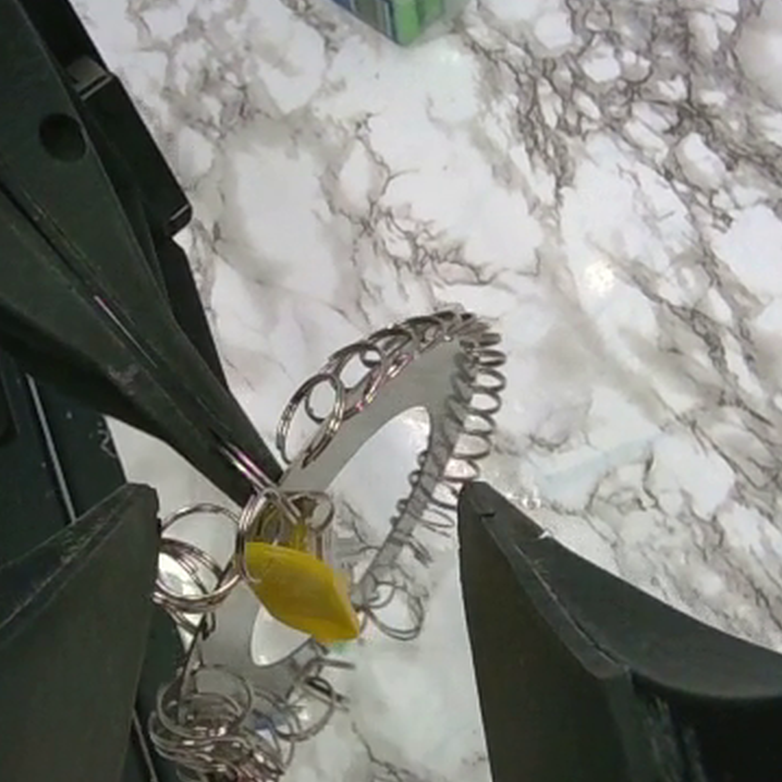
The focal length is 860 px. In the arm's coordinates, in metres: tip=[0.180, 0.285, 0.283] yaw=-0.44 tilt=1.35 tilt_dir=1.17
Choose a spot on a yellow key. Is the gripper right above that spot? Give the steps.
Yellow key: at (301, 591)
Where the gripper would land: (343, 571)
Error right in the image ≈ -0.010 m
Error up in the image ≈ -0.004 m
Image right, in the arm's axes = (cos(yaw), sin(yaw)) = (cos(-0.44), sin(-0.44)) = (0.905, -0.426)
Image up, in the arm's axes = (-sin(yaw), cos(yaw)) = (0.426, 0.905)
Move = error right × image right + error up × image up = -0.010 × (0.905, -0.426) + (-0.004) × (0.426, 0.905) = (-0.011, 0.001) m
Goal = tip + move = (0.180, 0.285) + (-0.011, 0.001) = (0.169, 0.286) m
Length of the move = √((-0.011)² + 0.001²) = 0.011 m
Lined up (within 0.02 m)? 0.011 < 0.02, so yes
